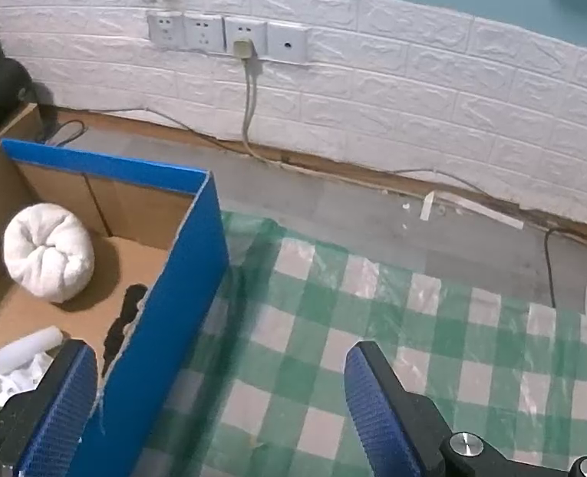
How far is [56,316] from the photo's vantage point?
38.0 cm

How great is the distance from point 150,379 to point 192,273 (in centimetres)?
8.1

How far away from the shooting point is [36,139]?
3.500 ft

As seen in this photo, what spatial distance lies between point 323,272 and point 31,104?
38.86 inches

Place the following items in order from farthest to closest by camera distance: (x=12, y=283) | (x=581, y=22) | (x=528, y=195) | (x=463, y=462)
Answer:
(x=528, y=195), (x=581, y=22), (x=12, y=283), (x=463, y=462)

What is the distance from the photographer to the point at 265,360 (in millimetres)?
353

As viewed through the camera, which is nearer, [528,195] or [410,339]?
[410,339]

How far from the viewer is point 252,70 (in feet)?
2.927

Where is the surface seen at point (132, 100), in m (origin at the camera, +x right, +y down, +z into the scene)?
(-0.374, -0.328, 1.040)

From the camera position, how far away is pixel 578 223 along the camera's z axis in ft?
2.988

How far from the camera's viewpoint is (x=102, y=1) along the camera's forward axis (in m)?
0.843

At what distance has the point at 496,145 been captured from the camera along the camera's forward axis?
851 millimetres

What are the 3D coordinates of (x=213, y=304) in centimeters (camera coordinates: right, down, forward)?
(-6.5, 5.4, 38.5)

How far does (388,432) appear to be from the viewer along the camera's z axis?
9.0 centimetres

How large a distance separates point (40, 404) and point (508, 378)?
0.379 meters

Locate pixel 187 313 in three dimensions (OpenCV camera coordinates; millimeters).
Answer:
(-76, 54, 333)

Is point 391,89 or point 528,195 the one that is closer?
point 391,89

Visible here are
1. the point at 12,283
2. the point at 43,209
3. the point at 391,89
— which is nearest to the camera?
the point at 43,209

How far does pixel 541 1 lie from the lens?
0.618 metres

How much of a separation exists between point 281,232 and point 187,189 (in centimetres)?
10.9

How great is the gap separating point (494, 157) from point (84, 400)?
92.1cm

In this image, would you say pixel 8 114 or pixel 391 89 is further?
pixel 8 114

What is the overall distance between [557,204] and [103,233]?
0.886m
